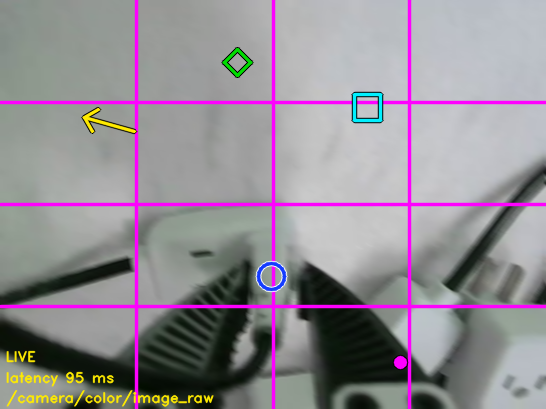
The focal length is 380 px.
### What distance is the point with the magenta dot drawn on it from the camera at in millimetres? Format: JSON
{"estimate_mm": 87}

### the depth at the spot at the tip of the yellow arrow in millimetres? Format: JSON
{"estimate_mm": 129}

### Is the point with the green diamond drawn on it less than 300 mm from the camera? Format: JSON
{"estimate": true}

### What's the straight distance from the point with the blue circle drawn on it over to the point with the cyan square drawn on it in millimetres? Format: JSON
{"estimate_mm": 65}

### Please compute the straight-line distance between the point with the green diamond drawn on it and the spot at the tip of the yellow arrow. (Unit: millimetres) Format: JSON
{"estimate_mm": 54}

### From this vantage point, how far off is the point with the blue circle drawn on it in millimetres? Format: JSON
{"estimate_mm": 119}

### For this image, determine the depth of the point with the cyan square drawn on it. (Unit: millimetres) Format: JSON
{"estimate_mm": 131}

